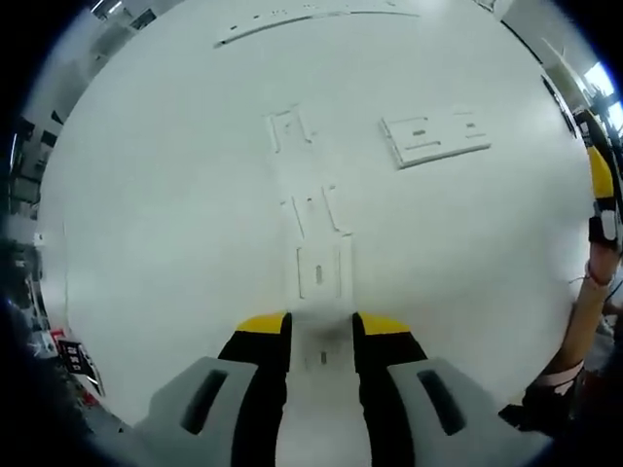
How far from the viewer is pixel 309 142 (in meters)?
0.16

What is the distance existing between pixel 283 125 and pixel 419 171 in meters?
0.12

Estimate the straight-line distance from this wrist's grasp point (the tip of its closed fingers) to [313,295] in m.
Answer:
0.01

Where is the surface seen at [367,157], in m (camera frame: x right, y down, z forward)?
(0.039, -0.057, 0.153)

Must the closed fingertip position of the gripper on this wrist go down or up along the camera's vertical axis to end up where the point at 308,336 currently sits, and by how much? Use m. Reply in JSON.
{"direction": "down", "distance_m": 0.025}

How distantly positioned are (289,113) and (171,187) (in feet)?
0.42

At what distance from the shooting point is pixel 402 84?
156 mm

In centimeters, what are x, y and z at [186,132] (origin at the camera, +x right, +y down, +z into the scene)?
(-13.3, -9.6, 15.8)

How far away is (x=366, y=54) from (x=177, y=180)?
232 millimetres

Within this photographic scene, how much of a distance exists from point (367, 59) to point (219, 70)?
18.0cm

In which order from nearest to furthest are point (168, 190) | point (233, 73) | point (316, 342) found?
point (316, 342)
point (168, 190)
point (233, 73)

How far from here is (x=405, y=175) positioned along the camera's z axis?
5.80 inches

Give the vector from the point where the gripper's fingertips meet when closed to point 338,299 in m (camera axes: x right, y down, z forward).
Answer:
(0.016, -0.002, 0.008)

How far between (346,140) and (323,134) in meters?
0.02

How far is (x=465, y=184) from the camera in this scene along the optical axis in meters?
0.14

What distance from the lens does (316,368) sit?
4.82 inches

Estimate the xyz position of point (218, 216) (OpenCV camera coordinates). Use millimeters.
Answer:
(-75, -9, 141)

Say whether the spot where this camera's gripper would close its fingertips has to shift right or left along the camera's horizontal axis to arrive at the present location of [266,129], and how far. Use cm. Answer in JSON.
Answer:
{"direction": "left", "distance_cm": 4.5}

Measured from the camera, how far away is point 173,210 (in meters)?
0.15

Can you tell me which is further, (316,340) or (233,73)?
(233,73)

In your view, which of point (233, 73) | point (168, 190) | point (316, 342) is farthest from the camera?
point (233, 73)

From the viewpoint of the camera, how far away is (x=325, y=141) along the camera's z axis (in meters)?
0.16

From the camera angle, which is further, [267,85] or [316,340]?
[267,85]

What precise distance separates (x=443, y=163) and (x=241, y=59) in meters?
0.25

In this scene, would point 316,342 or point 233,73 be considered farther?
point 233,73

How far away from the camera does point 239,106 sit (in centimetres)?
17.0

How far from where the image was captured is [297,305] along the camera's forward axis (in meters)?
0.13
